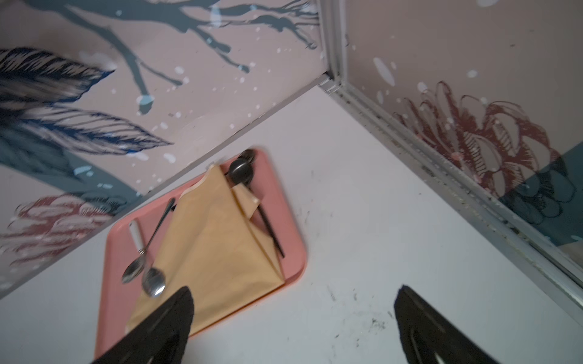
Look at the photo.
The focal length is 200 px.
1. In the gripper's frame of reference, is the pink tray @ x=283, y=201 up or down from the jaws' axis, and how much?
down: 10.4 cm
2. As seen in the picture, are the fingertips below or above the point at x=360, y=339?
above
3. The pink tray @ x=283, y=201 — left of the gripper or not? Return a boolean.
true
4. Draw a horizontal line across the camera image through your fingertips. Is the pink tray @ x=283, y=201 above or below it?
above
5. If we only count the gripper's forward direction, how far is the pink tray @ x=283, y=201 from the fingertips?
~24.5 cm
